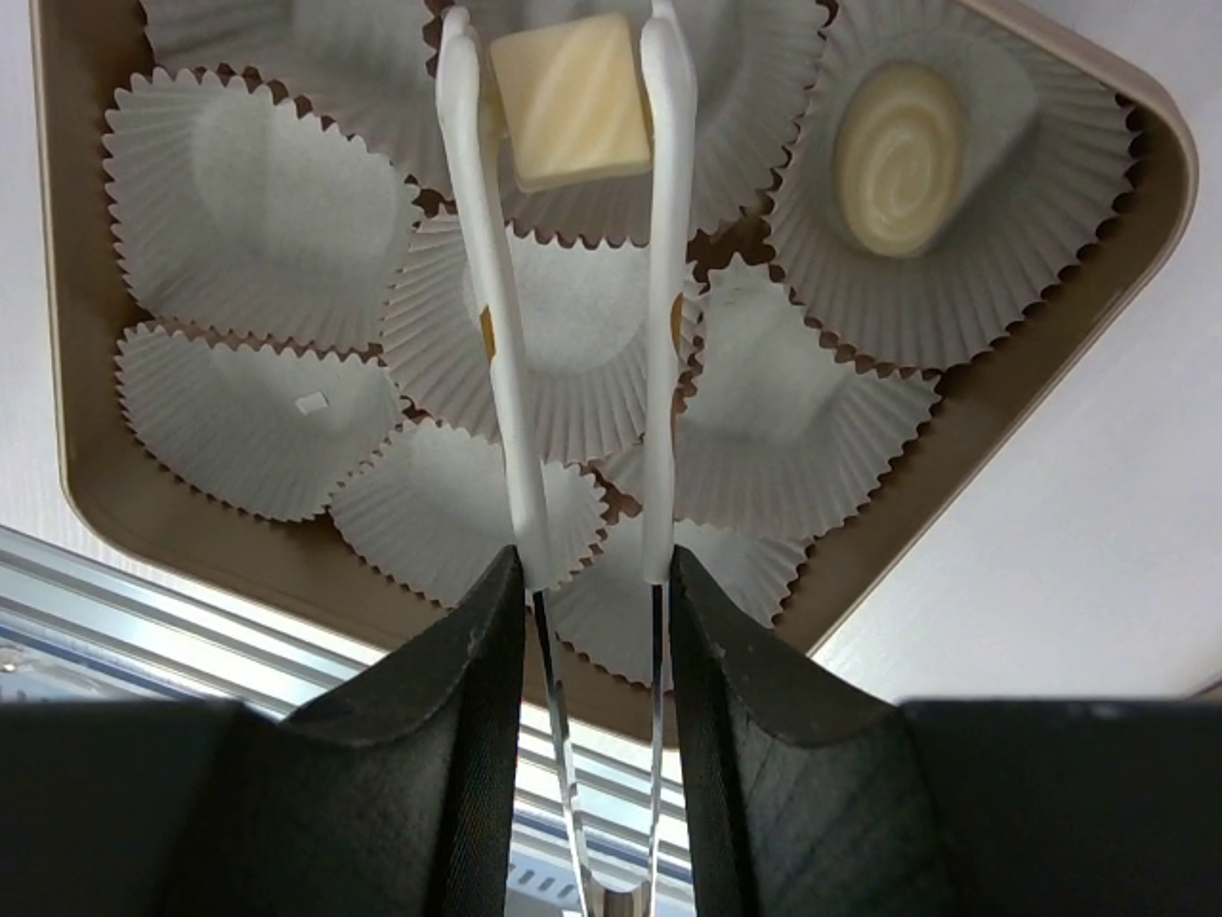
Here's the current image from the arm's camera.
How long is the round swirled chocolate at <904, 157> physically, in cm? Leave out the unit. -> 3.8
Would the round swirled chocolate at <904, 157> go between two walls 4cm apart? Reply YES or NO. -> YES
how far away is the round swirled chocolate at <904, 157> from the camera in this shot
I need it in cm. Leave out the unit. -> 15.0
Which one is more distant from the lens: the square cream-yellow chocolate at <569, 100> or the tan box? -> tan box
